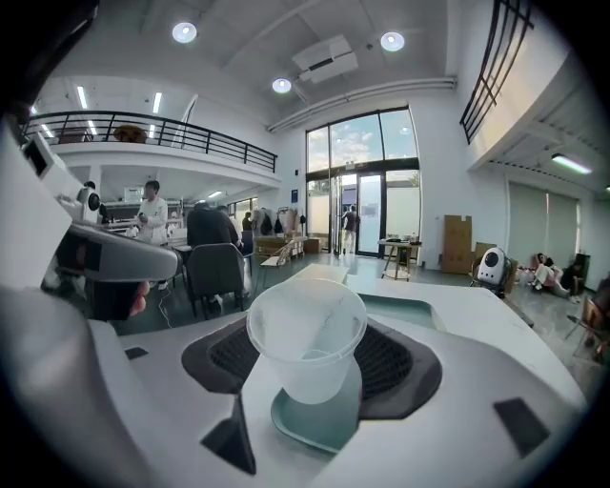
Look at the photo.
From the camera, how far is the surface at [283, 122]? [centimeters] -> 390.9 cm
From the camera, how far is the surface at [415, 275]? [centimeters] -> 235.0 cm
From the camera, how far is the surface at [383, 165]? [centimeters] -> 324.3 cm
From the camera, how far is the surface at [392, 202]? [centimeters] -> 328.1 cm
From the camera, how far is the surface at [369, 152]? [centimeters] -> 339.5 cm
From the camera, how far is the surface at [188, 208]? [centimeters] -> 555.8 cm
